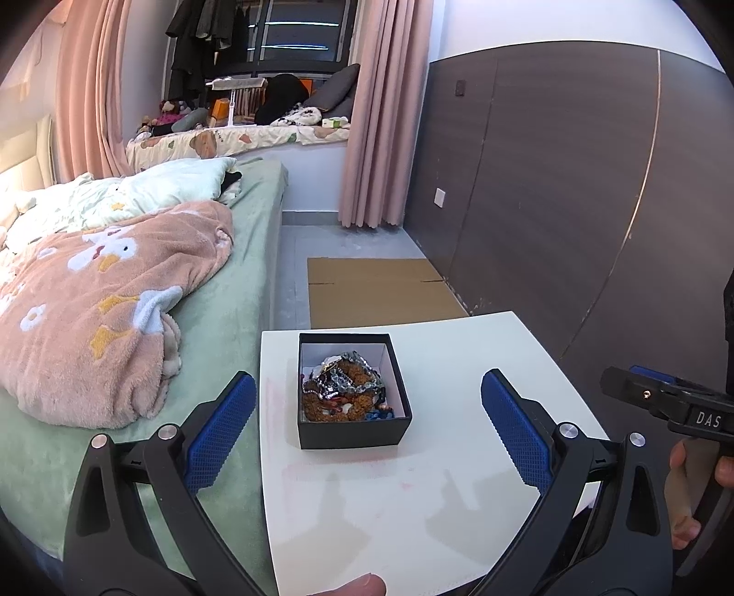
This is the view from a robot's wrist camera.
From this vantage point, how far off is the spot at pixel [386, 211]? No need to be exact. Tell me briefly.
Roughly 181 cm from the viewpoint.
From this vantage point, how far off is the spot at pixel [419, 69]? No need to be exact. Tell me briefly.
Roughly 125 cm from the viewpoint.
From this vantage point, how far off is the spot at pixel [258, 166]? No need to be exact. Tell me briefly.
Roughly 128 cm from the viewpoint.
